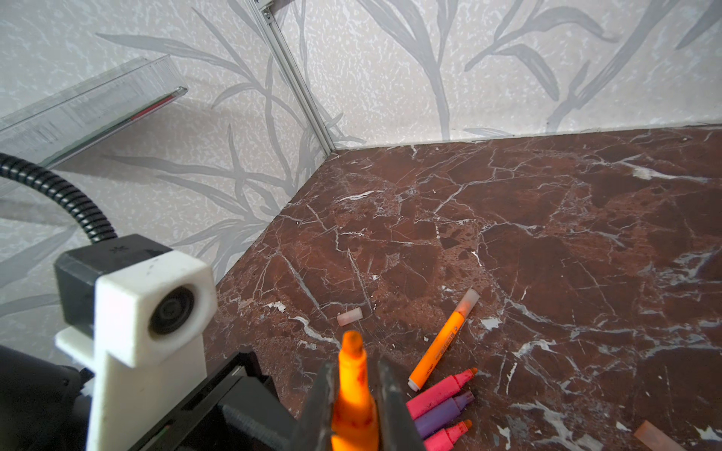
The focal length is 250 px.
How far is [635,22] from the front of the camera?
14.03 inches

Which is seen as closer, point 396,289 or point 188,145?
point 396,289

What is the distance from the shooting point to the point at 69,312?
3.85 inches

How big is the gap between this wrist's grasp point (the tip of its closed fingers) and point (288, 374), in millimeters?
320

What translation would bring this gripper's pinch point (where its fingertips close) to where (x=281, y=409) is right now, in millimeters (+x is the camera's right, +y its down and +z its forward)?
(-32, 32, 28)

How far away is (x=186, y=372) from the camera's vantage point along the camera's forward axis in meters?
0.128

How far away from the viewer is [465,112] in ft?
1.838

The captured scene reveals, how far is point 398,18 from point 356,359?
0.614 metres

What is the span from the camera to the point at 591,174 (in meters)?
0.376

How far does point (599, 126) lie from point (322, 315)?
0.573m

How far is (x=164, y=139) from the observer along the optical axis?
539 millimetres

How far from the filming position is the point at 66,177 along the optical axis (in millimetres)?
442

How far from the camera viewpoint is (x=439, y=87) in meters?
0.554

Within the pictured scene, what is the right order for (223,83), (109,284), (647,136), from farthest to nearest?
(223,83) → (647,136) → (109,284)

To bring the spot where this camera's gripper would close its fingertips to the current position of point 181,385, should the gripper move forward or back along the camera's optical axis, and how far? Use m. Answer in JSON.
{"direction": "forward", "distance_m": 0.032}

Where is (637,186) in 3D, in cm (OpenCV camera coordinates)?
(38.1, -5.1, 33.7)

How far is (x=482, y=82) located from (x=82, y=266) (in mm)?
615

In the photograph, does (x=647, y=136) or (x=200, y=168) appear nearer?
(x=647, y=136)

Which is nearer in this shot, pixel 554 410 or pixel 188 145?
pixel 554 410

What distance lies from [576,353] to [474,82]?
0.469 meters

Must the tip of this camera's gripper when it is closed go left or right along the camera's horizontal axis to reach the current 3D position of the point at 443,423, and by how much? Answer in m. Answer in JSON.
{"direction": "right", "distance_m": 0.093}

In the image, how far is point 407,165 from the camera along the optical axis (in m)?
0.591

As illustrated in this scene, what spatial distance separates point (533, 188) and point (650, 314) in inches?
8.10

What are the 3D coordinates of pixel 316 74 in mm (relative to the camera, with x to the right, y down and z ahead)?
(-97, -395, 701)

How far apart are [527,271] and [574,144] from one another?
0.855 feet

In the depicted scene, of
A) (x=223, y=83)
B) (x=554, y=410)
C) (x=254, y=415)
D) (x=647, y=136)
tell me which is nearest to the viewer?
(x=254, y=415)

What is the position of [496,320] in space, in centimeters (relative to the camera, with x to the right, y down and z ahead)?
(17.2, 10.3, 30.1)
